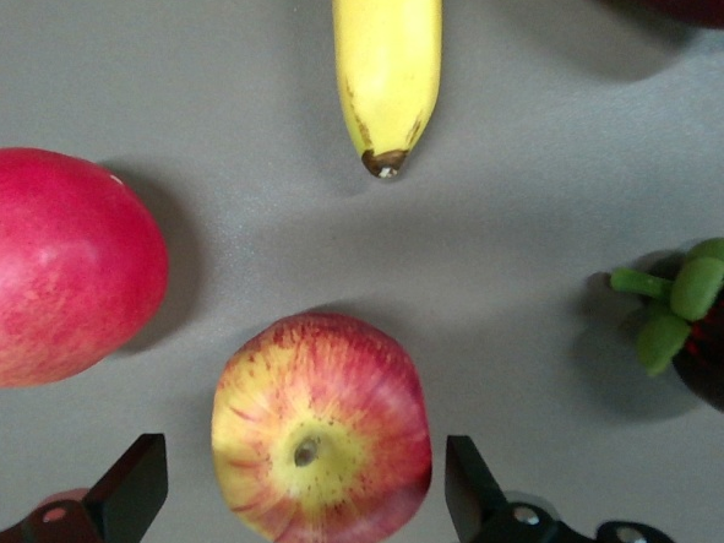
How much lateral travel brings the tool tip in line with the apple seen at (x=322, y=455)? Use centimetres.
0.7 cm right
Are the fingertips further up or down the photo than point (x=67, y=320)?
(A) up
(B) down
B
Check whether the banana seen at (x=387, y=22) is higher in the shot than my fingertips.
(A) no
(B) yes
B
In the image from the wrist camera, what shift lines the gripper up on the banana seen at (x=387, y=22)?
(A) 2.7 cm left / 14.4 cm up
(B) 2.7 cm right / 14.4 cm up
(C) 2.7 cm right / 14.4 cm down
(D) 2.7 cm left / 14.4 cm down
B
